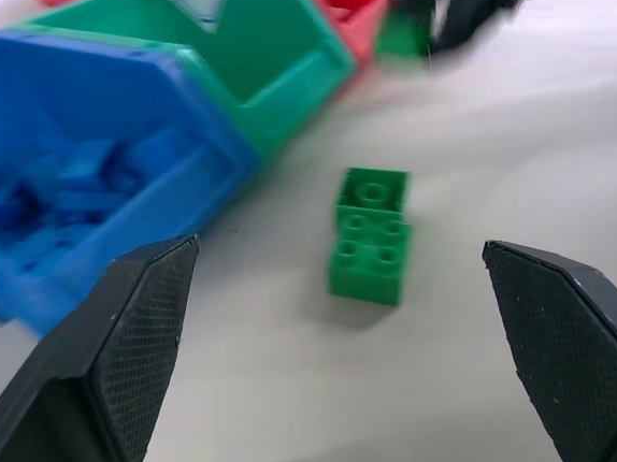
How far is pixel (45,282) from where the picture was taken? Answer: about 0.145 m
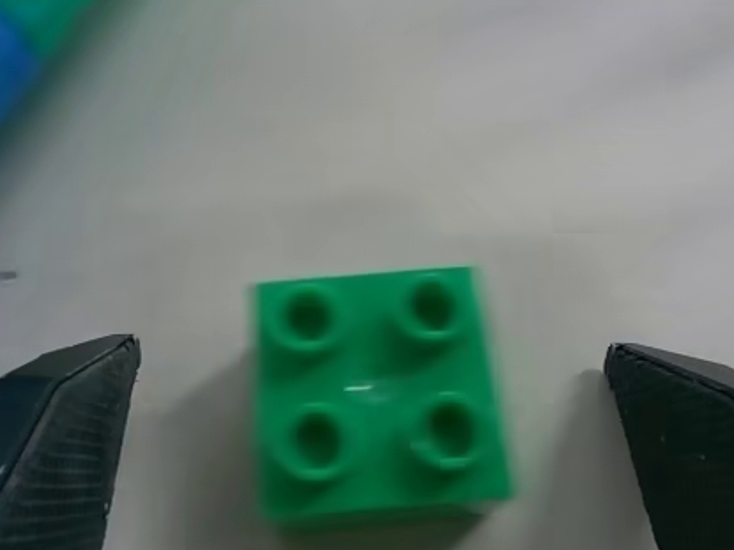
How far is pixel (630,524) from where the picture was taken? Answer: about 0.101 m
